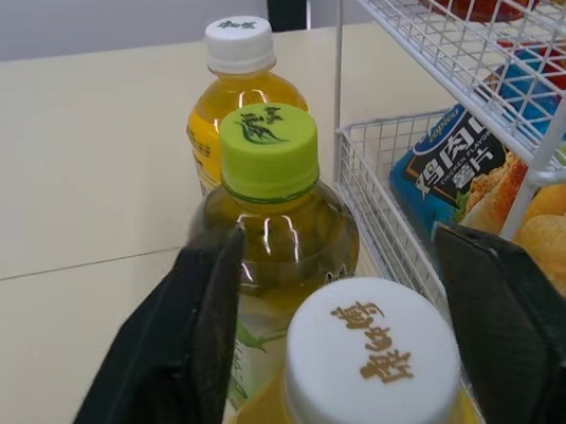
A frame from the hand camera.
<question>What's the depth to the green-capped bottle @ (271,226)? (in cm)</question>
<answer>12.5 cm</answer>
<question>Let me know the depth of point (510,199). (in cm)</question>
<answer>19.2 cm</answer>
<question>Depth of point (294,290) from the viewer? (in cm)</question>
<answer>12.8 cm</answer>
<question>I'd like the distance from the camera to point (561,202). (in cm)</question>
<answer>18.1 cm</answer>
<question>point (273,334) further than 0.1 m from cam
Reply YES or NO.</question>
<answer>YES</answer>
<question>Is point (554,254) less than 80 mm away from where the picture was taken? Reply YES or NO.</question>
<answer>NO</answer>
